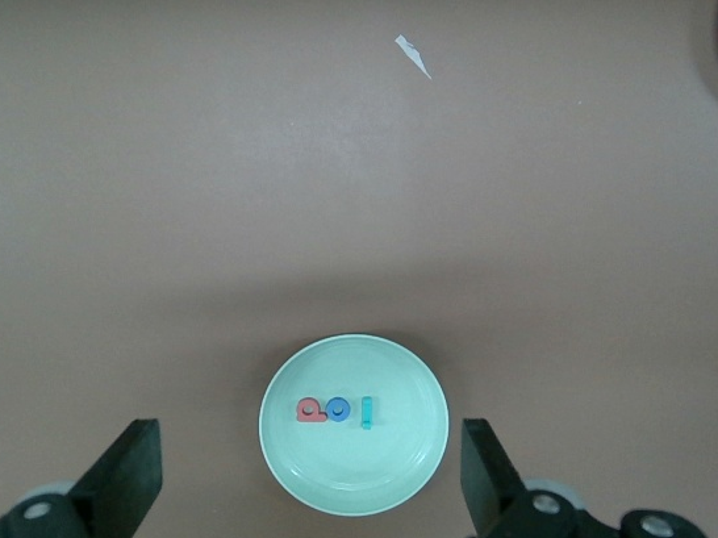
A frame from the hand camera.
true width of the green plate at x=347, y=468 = 7.8 inches
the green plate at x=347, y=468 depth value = 21.9 inches
